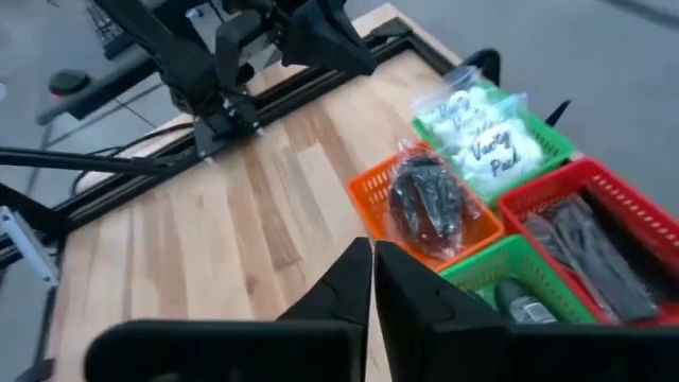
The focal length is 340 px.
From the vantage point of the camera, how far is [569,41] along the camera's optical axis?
1.628 metres

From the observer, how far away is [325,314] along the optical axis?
0.060 metres

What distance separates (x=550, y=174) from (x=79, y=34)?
1289 millimetres

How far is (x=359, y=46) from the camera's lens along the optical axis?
11.53 inches

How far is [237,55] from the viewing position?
24.4 cm

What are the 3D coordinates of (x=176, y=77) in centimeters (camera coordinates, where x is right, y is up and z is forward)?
(-24.0, 16.8, 50.3)

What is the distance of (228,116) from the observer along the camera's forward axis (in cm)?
60.5

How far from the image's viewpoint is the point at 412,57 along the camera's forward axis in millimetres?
606

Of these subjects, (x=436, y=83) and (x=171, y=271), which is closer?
(x=171, y=271)

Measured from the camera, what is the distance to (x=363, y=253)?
0.091 metres

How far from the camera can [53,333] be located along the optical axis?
1.683 ft

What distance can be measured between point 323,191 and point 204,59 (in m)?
0.270

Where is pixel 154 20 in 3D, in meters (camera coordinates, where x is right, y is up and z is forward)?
(-0.259, 0.239, 0.476)

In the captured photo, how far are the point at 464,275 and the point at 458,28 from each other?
6.517 feet

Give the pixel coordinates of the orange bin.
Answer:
(370, 204)

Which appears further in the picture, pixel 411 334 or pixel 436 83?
pixel 436 83

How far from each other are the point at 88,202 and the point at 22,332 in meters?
0.233

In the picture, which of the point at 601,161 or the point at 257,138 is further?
the point at 601,161
